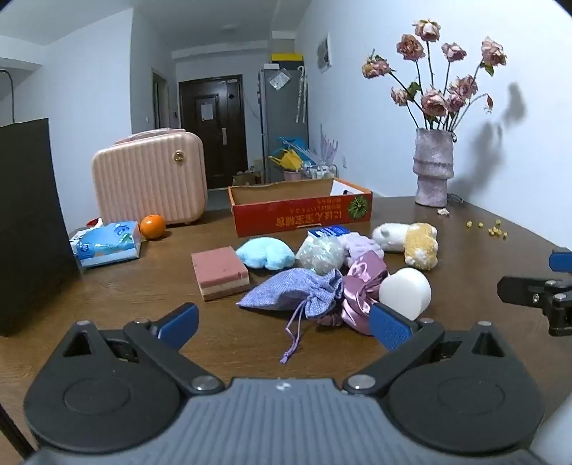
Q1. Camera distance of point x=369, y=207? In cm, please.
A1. Roughly 62 cm from the viewpoint.

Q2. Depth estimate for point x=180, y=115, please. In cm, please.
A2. The depth is 425 cm.

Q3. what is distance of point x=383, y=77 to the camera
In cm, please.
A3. Depth: 125 cm.

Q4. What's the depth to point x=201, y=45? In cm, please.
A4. Close to 354 cm.

